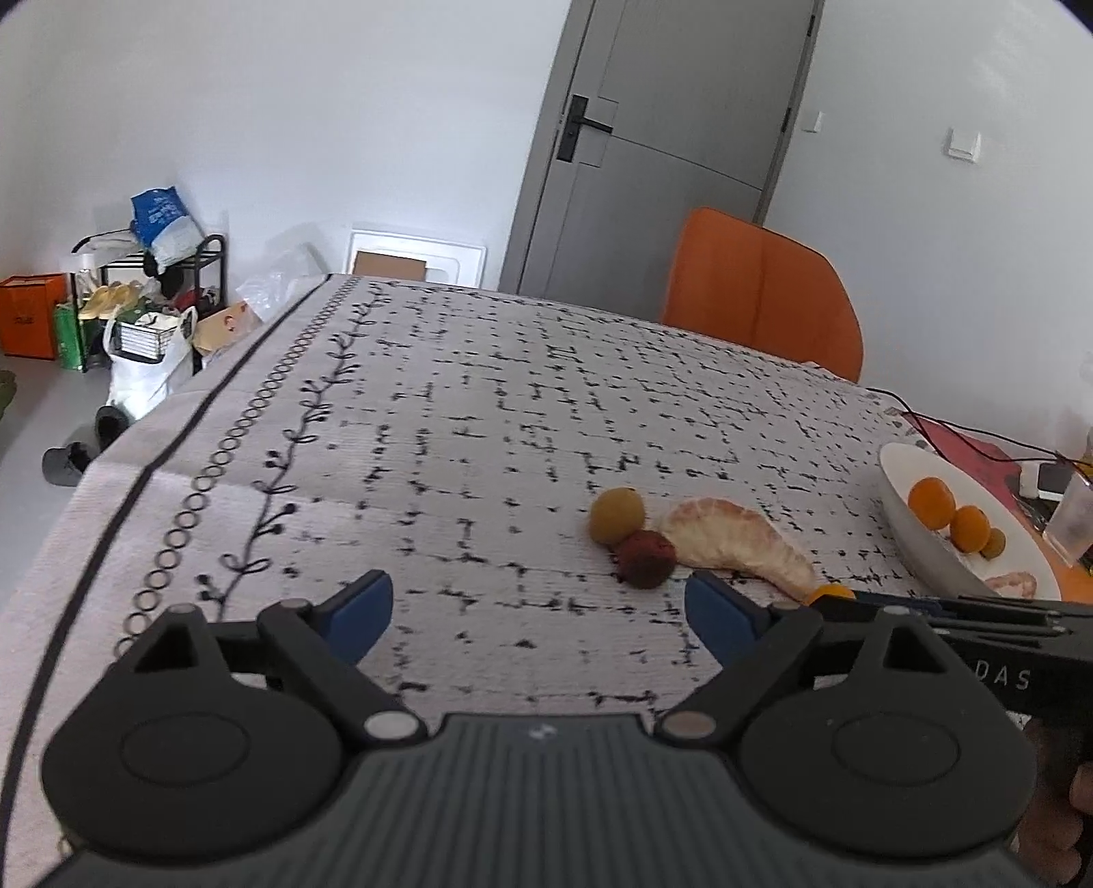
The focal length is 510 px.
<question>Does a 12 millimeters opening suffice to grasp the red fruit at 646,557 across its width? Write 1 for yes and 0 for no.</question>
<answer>0</answer>
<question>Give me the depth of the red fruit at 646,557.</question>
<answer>20.7 centimeters</answer>
